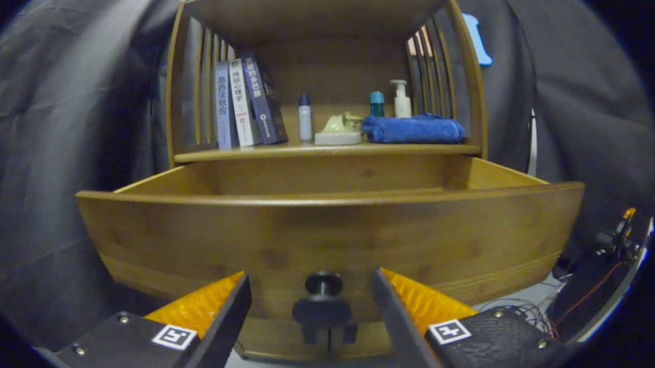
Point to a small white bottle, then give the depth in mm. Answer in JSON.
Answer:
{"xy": [304, 117], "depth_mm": 606}

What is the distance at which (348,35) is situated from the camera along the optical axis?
0.596 m

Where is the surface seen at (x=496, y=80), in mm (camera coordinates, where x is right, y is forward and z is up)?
(709, 728, 487)

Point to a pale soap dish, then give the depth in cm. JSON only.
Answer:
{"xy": [338, 130], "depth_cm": 41.8}

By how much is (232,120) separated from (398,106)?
0.431m

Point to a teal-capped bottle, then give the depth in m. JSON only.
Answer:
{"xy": [377, 103], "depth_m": 0.593}

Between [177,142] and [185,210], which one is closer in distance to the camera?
[185,210]

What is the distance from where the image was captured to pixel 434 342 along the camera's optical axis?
6.5 centimetres

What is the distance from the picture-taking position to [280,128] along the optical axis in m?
0.611

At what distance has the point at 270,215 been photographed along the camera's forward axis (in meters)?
0.144

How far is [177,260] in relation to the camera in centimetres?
15.4

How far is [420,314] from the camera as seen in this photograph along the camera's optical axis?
3.64 inches

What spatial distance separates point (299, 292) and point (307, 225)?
6.2 centimetres

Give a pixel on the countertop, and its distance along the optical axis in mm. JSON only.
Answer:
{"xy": [277, 152], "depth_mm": 368}

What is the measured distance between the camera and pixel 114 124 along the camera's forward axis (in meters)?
0.468

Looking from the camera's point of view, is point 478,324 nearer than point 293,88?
Yes

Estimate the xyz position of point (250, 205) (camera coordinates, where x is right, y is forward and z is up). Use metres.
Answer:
(-0.047, 0.142, -0.015)

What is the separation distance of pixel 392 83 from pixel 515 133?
2.173 ft

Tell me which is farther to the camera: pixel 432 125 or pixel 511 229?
pixel 432 125

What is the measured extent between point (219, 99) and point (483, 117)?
1.859ft

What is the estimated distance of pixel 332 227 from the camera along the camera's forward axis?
0.147 m

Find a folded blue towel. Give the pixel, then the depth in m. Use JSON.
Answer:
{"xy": [414, 128], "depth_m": 0.409}
